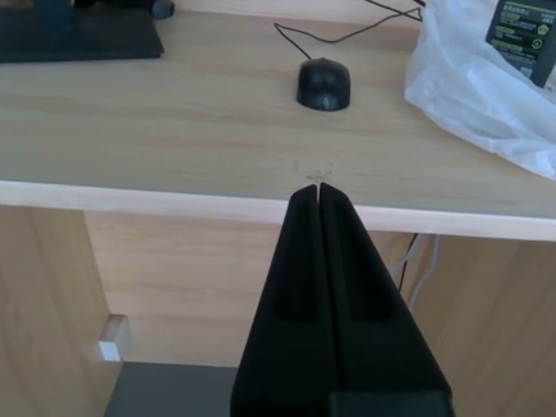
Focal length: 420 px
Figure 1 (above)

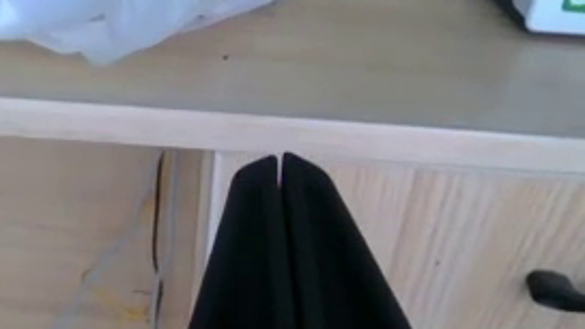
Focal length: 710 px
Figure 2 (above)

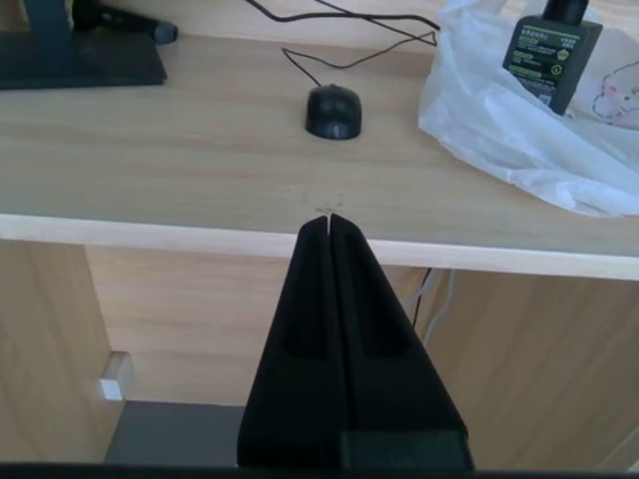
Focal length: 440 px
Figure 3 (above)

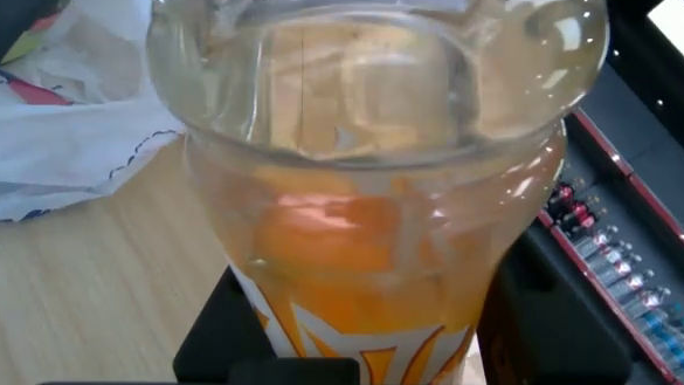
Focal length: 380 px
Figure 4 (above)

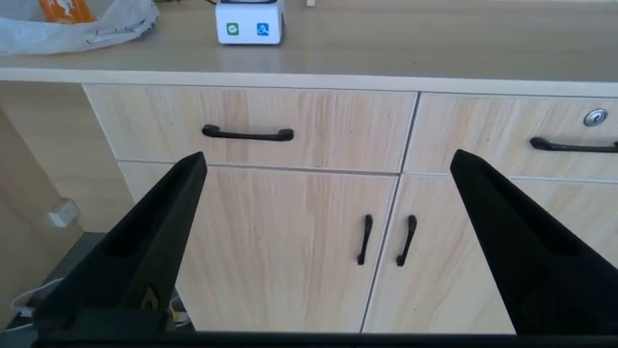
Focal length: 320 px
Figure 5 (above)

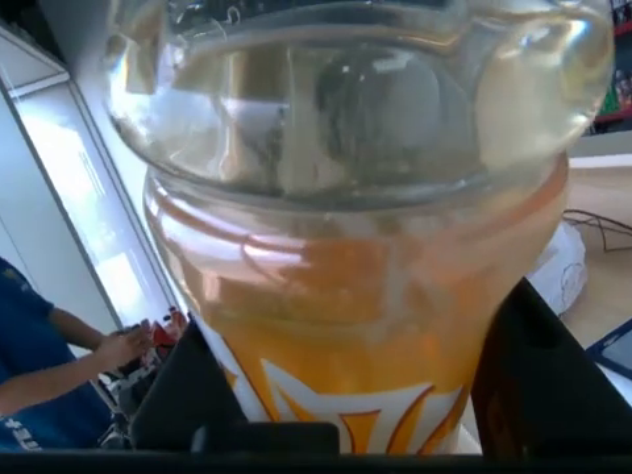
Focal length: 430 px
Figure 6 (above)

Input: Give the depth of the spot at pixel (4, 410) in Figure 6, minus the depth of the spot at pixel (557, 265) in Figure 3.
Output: 681 mm
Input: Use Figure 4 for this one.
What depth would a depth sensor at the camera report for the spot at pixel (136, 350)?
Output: approx. 253 mm
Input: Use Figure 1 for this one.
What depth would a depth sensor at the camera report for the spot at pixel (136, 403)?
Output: approx. 1112 mm
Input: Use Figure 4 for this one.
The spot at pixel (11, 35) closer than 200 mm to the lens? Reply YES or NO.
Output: NO
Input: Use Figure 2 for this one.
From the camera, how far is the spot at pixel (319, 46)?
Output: approx. 345 mm
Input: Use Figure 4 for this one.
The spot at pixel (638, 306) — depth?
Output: approx. 2128 mm
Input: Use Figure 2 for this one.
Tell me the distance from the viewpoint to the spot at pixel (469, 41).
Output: approx. 367 mm
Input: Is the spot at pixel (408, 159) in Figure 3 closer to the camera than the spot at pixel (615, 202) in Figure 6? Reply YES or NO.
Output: YES
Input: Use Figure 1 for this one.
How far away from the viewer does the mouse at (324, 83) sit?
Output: approx. 404 mm
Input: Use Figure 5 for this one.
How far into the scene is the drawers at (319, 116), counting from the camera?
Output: approx. 446 mm
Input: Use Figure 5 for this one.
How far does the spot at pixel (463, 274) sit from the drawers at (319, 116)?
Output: approx. 446 mm
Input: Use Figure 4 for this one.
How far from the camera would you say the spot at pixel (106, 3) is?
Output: approx. 368 mm
